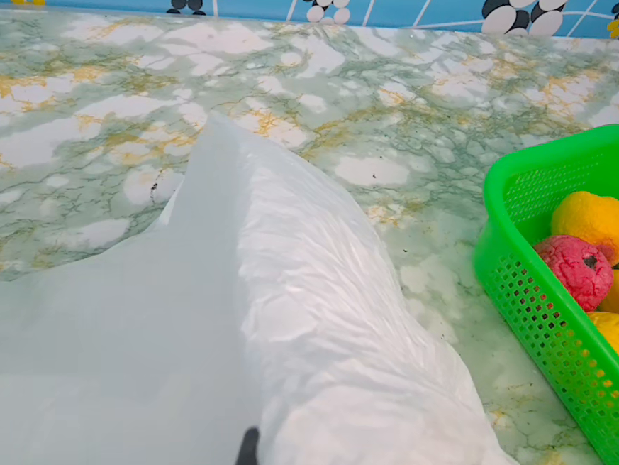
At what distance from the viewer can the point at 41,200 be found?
0.391 meters

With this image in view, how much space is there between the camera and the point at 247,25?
1.935 ft

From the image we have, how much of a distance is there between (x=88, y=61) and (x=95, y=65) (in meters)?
0.010

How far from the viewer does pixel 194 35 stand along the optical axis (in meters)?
0.554

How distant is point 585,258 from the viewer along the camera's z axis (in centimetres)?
43.3

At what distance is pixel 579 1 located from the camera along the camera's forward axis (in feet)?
2.514

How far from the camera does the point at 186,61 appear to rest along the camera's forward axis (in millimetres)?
527

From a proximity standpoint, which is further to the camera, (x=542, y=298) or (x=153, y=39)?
(x=153, y=39)

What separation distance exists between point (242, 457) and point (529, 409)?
0.397 meters

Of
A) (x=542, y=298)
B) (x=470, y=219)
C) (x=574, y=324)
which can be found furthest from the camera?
(x=470, y=219)

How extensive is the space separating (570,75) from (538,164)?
35.8cm

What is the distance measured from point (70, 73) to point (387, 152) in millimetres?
353

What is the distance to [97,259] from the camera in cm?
37.7

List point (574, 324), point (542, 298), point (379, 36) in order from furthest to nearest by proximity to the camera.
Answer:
point (379, 36) > point (542, 298) > point (574, 324)

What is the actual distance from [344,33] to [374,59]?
57mm

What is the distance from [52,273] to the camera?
36.1 cm

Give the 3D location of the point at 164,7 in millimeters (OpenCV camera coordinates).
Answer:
(-191, -277, 583)

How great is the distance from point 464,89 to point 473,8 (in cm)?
17.6

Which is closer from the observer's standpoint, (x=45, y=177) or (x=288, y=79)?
(x=45, y=177)

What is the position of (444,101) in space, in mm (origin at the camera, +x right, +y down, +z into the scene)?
(168, -158, 610)

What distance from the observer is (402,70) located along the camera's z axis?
622 mm

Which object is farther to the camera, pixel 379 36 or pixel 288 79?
pixel 379 36

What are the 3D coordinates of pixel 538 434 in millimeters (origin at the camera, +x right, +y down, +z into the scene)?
(178, 146, 415)
